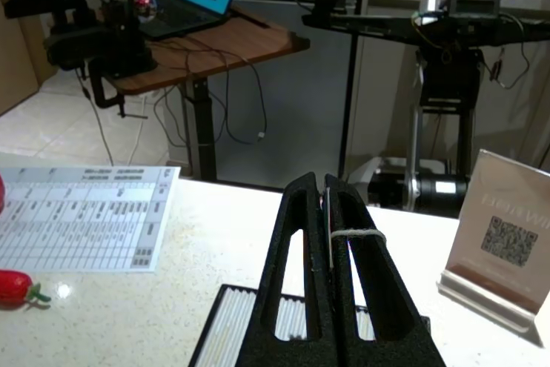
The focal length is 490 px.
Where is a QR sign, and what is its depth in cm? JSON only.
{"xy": [514, 240], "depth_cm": 45.6}
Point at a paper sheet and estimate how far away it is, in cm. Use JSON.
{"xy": [64, 219], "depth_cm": 59.3}
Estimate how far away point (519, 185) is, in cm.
42.7
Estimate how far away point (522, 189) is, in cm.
42.7
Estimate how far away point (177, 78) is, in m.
1.080
